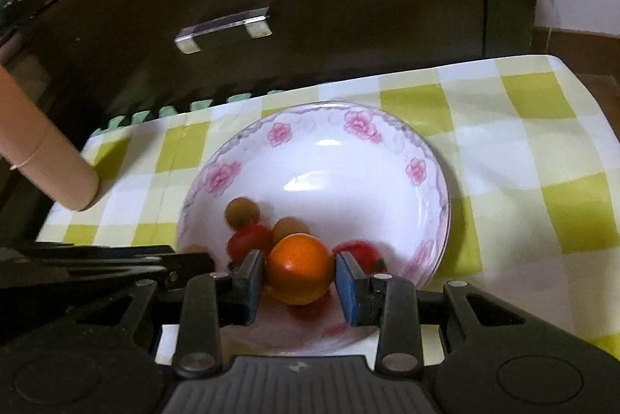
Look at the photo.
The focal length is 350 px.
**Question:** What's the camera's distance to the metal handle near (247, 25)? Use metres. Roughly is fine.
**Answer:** 0.27 m

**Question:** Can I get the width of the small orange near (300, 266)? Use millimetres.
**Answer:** 28 mm

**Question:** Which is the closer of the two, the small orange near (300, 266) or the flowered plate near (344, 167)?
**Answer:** the small orange

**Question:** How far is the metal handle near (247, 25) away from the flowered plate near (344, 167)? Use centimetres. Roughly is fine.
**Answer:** 14 cm

